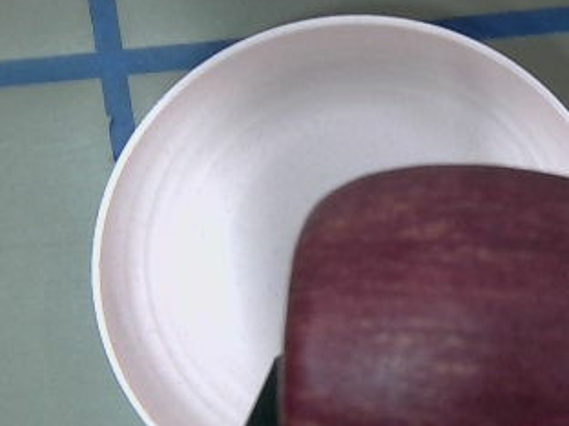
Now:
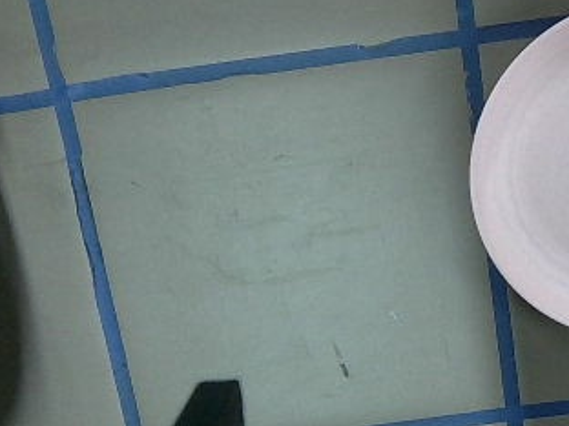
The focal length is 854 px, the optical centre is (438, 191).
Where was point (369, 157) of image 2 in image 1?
out of view
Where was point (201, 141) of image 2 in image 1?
out of view
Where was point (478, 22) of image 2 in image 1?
[126, 43]
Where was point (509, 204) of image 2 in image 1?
[175, 316]
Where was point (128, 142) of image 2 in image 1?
out of view
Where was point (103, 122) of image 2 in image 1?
out of view
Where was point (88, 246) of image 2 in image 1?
out of view
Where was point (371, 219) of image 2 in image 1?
out of view
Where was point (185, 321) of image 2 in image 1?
out of view
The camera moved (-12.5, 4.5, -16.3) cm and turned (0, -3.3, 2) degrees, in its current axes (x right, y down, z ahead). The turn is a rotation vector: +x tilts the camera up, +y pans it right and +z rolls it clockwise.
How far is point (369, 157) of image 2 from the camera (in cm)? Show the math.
Same point in image 1: out of view, so can't triangulate
Depth by eye ≈ 50.7 cm
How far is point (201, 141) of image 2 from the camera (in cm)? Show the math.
Same point in image 1: out of view, so can't triangulate
Depth by eye ≈ 50.3 cm
